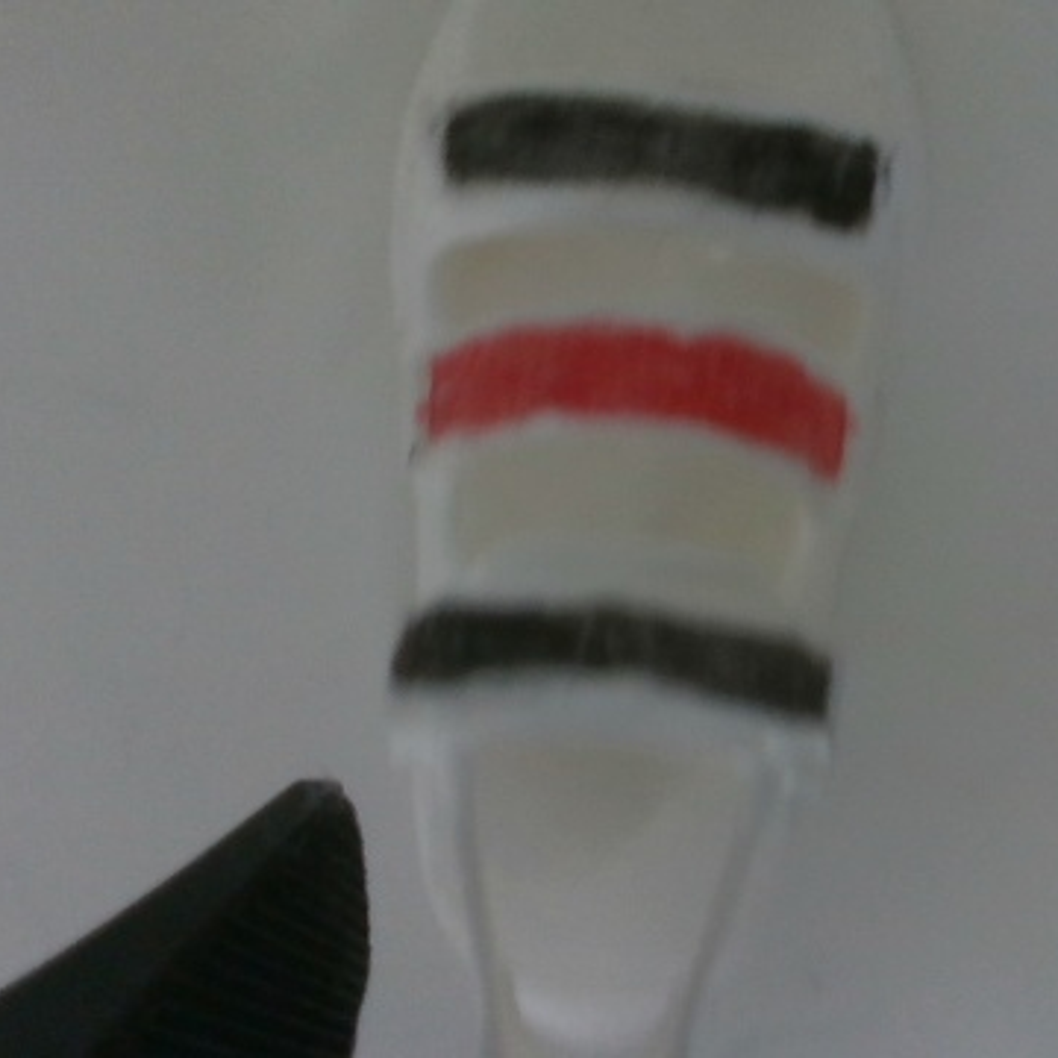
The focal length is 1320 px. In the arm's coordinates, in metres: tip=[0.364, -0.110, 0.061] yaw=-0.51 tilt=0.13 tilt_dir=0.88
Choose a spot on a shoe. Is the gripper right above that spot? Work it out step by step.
Shoe: pixel (636, 474)
Going straight down, the gripper lands at: (736, 776)
Offset right in the image ~ -0.010 m
Offset up in the image ~ 0.037 m
Image right, in the arm's axes = (cos(yaw), sin(yaw)) = (cos(-0.51), sin(-0.51)) = (0.873, -0.488)
Image up, in the arm's axes = (-sin(yaw), cos(yaw)) = (0.488, 0.873)
Move = offset right * image right + offset up * image up = -0.010 * (0.873, -0.488) + 0.037 * (0.488, 0.873) = (0.009, 0.037) m
Goal = tip + move = (0.364, -0.110) + (0.009, 0.037) = (0.373, -0.073) m
Distance to move = sqrt(0.009**2 + 0.037**2) = 0.038 m
Lined up (within 0.02 m)? 0.038 >= 0.02, so no
